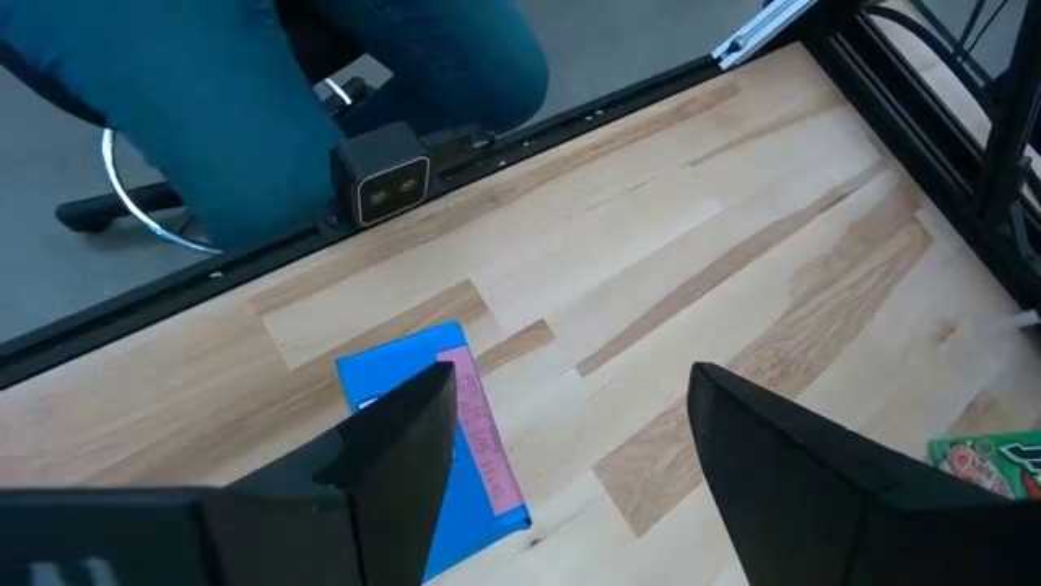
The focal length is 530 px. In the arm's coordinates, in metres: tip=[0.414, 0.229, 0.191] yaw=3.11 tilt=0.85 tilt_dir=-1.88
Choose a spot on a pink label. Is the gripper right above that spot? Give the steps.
Pink label: at (472, 401)
Where the gripper would land: (498, 442)
Offset right in the picture ≈ -0.008 m
Offset up in the picture ≈ 0.014 m
Picture right, in the arm's axes = (cos(yaw), sin(yaw)) = (cos(3.11), sin(3.11)) = (-1.000, 0.032)
Picture up, in the arm's axes = (-sin(yaw), cos(yaw)) = (-0.032, -1.000)
Move = offset right × picture right + offset up × picture up = -0.008 × (-1.000, 0.032) + 0.014 × (-0.032, -1.000) = (0.008, -0.014) m
New position = tip + move = (0.414, 0.229) + (0.008, -0.014) = (0.422, 0.215) m
Length of the move = √(0.008² + (-0.014)²) = 0.016 m
Lined up (within 0.02 m)? 0.016 < 0.02, so yes
